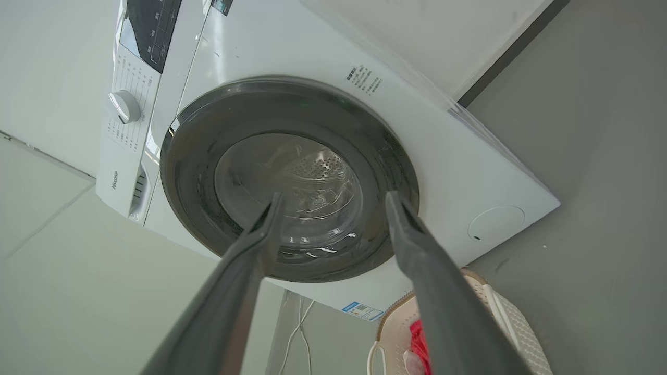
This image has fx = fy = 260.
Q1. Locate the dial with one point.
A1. (125, 106)

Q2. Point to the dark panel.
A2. (151, 28)

